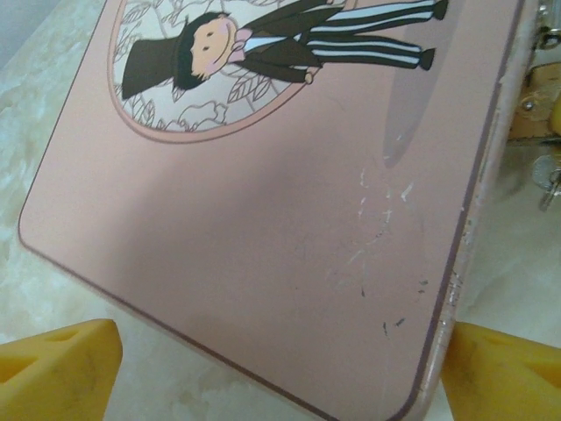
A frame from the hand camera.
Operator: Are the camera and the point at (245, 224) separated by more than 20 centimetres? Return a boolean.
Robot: false
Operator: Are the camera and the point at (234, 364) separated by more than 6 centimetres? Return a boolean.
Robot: true
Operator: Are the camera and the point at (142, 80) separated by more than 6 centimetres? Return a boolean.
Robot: true
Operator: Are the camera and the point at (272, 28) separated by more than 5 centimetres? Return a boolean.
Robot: true
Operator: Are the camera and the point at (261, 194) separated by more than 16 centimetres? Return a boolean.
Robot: false
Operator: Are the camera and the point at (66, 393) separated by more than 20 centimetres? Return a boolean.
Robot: false
